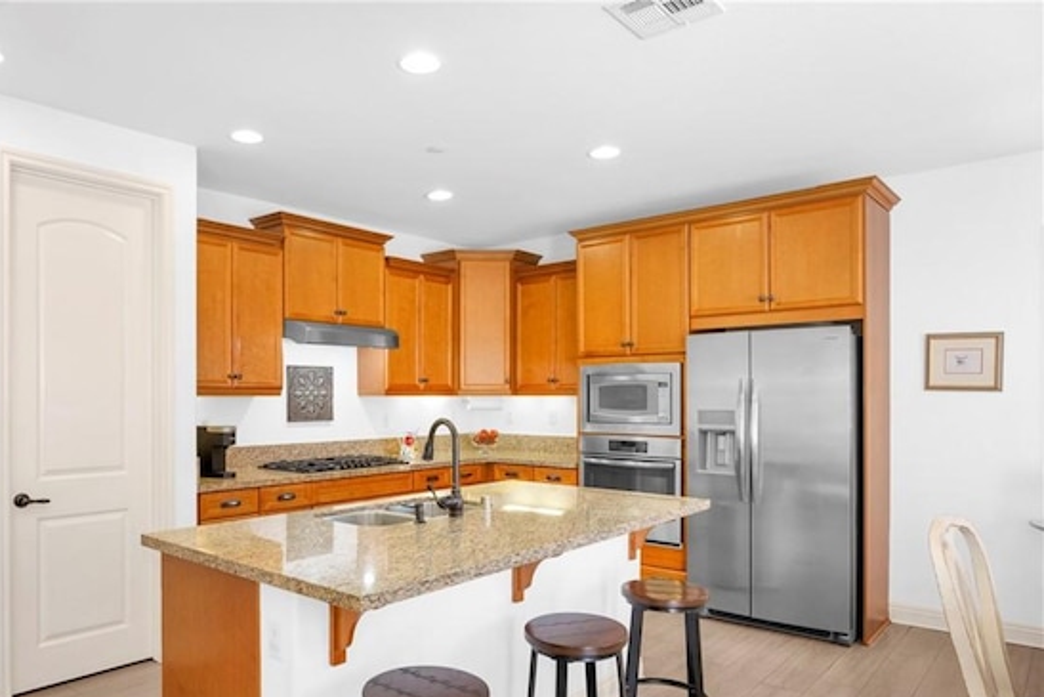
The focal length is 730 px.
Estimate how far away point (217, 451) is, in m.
4.297
